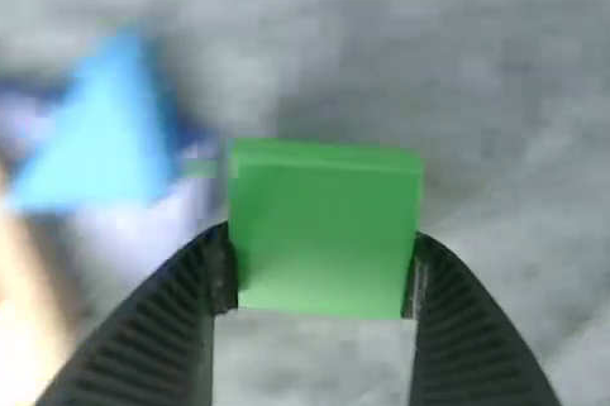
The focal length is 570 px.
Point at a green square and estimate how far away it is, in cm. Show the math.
Location: (322, 221)
Edge pixels: (227, 222), (414, 236)
Apparent size = √((414 − 227)² + (236 − 222)²) = 188 px
True size ≈ 3.7 cm
Depth = focal length × true size ÷ apparent size = 570 × 3.7 ÷ 188 = 11.2 cm
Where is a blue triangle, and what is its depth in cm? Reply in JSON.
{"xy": [93, 139], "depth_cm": 11.0}
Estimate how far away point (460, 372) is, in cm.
8.7
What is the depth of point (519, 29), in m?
0.115
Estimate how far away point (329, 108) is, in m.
0.121
